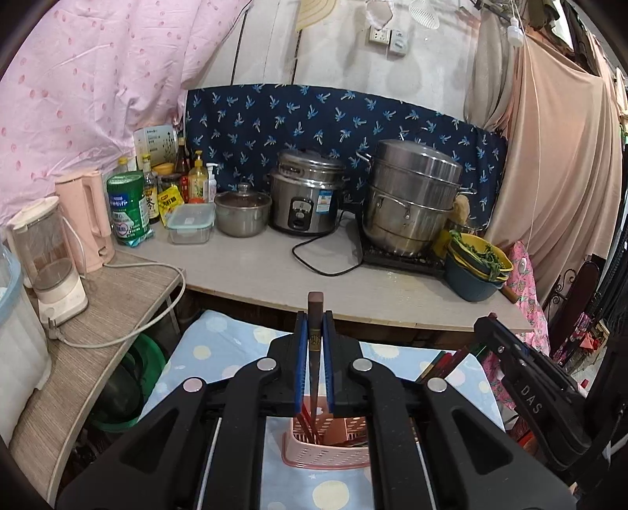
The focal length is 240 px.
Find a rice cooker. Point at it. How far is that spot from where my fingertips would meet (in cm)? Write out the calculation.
Where the fingertips would meet: pixel (314, 317), depth ≈ 13.1 cm
Rice cooker: pixel (306, 181), depth ≈ 69.3 cm
Ahead = object depth - fingertip depth = 69.3 - 13.1 = 56.2 cm
Right of the fingertips ≈ -2.5 cm
Down from the fingertips ≈ -25.1 cm
Distance = √(ahead² + right² + down²) = √(56.2² + (-2.5)² + (-25.1)²) = 61.6 cm
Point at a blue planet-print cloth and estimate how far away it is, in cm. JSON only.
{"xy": [216, 344], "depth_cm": 41.1}
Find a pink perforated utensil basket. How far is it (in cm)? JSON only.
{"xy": [297, 454], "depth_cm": 21.1}
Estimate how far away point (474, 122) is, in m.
0.811
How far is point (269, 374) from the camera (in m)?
0.072
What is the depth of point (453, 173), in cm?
56.4
